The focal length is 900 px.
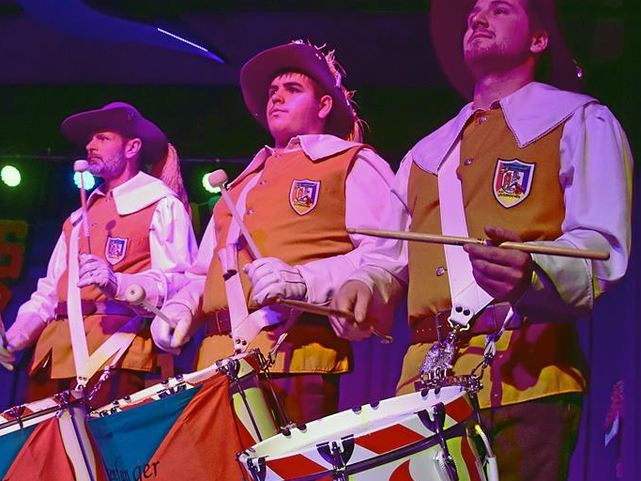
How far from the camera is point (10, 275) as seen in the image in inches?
225

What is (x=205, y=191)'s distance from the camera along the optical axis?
5151 mm

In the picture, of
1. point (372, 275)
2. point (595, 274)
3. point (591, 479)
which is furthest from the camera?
point (591, 479)

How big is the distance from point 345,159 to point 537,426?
839 mm

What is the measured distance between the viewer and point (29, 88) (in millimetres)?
4731

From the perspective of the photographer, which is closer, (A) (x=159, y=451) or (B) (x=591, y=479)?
(A) (x=159, y=451)

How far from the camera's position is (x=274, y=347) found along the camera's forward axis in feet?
6.23

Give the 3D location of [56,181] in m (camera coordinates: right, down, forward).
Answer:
(-1.63, -0.36, 5.66)

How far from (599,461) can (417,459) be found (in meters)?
3.31

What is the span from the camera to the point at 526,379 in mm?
1546

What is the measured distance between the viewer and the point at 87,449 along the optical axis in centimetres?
226

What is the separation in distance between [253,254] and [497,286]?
0.72m

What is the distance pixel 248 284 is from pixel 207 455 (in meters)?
0.43

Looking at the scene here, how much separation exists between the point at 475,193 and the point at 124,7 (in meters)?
2.60

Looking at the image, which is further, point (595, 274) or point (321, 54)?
point (321, 54)

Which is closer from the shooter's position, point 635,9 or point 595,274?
point 595,274

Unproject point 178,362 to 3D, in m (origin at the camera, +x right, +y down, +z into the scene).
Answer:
(-0.85, 0.73, 5.40)

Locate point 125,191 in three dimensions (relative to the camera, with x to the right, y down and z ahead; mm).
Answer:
(-592, -149, 2766)

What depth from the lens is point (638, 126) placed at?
352 centimetres

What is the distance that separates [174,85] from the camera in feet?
14.4

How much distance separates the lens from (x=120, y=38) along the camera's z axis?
408 cm

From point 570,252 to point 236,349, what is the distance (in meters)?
0.84

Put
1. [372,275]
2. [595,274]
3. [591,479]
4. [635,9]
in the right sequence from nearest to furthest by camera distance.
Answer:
[595,274]
[372,275]
[635,9]
[591,479]
